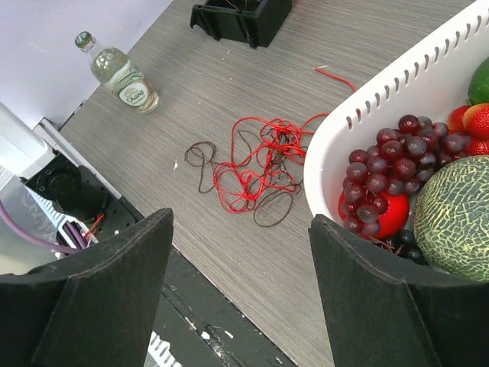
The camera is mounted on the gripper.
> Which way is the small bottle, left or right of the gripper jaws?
left
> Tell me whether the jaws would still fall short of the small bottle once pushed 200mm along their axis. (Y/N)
Y
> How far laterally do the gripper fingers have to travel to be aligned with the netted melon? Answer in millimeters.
179 right
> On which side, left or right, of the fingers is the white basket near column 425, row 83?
right
